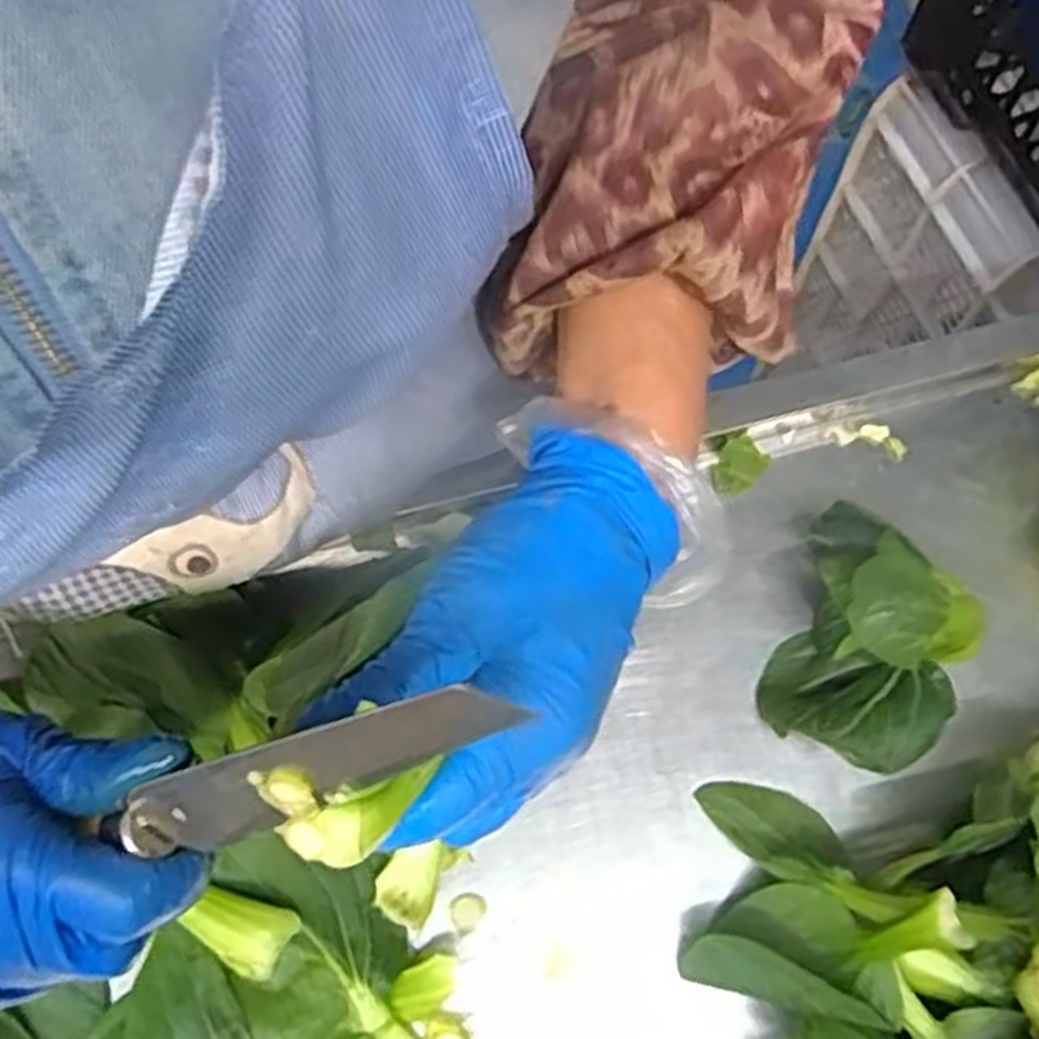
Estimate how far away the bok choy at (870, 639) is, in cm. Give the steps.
Edges: (912, 543), (837, 755)
True span: about 8.8 cm
Span in the image = sqrt((912 - 837)^2 + (755 - 543)^2) = 225 px
Focal length: about 1000 px
Distance from the camera = focal length * true span / span in the image = 1000 * 8.8 / 225 = 39.1 cm
